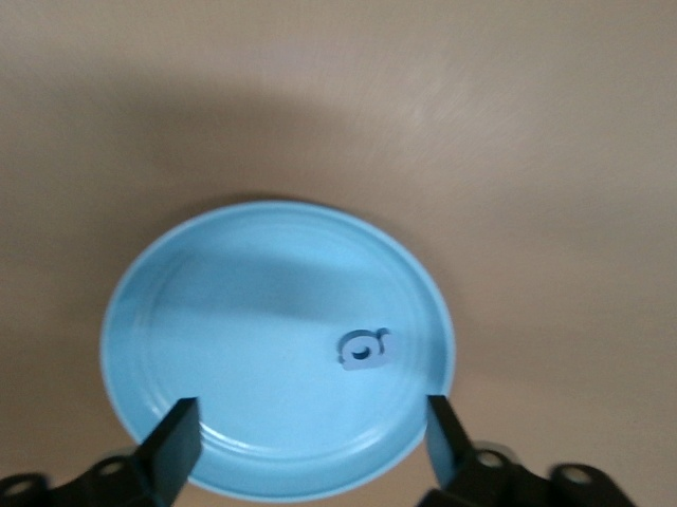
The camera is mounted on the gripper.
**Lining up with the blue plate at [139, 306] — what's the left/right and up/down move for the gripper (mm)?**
100 left, 24 up

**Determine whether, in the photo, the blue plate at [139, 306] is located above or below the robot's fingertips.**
above

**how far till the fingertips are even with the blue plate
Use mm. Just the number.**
65

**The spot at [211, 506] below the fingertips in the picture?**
yes

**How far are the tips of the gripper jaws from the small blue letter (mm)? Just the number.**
95

